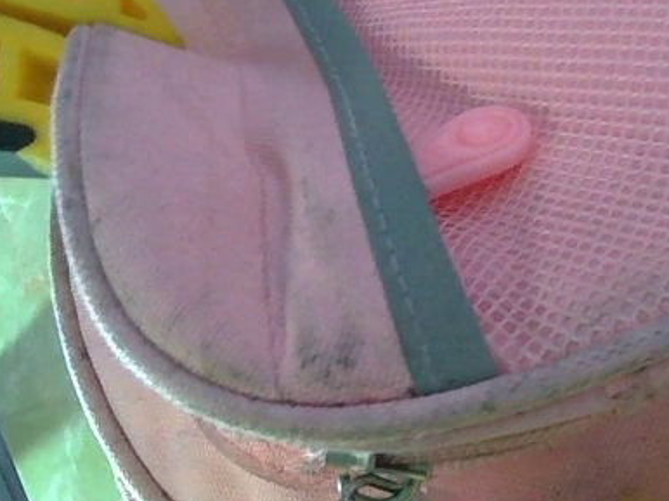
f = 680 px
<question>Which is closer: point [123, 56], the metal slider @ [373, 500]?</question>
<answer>The metal slider @ [373, 500].</answer>
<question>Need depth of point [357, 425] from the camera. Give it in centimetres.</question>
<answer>7.8 centimetres.</answer>
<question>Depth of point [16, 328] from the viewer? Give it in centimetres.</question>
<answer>44.3 centimetres.</answer>
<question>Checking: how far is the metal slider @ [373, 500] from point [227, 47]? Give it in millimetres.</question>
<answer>99 millimetres.</answer>
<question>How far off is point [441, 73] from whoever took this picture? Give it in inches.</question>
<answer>4.5 inches.</answer>
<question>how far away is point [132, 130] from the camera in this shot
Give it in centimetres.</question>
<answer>12.0 centimetres.</answer>
